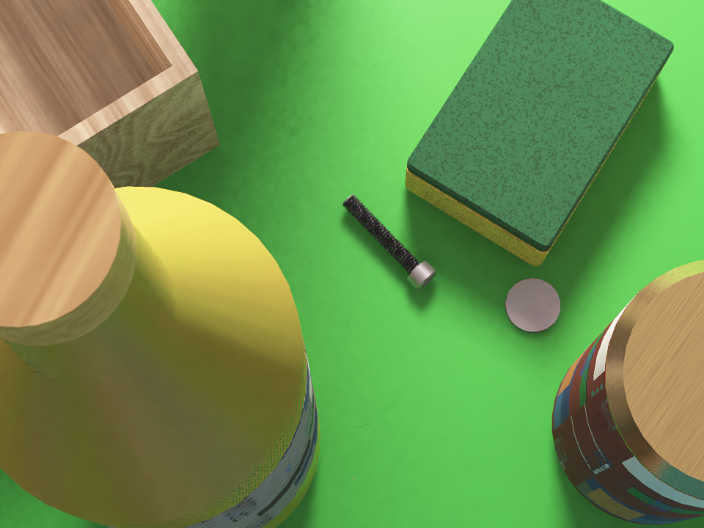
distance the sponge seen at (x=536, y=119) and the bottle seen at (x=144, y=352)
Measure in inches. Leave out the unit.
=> 10.5
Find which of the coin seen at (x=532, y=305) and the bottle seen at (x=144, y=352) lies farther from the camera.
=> coin
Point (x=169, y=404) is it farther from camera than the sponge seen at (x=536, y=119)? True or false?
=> False.
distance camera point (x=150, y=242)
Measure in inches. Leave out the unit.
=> 11.5
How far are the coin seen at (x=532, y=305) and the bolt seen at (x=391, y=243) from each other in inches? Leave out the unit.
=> 2.1
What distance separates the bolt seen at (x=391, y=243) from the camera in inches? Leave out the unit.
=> 20.8
